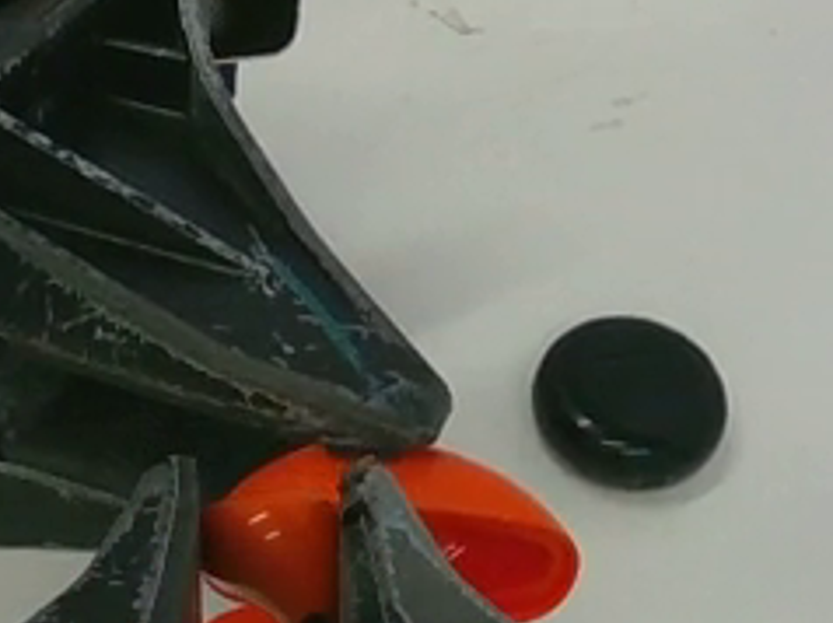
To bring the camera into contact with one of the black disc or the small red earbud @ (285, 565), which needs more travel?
The black disc

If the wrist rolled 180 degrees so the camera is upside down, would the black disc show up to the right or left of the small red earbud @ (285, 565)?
Left

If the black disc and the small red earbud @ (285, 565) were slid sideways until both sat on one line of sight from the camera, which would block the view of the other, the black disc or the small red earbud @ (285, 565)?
The small red earbud

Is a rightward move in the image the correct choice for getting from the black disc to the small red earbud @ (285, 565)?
No

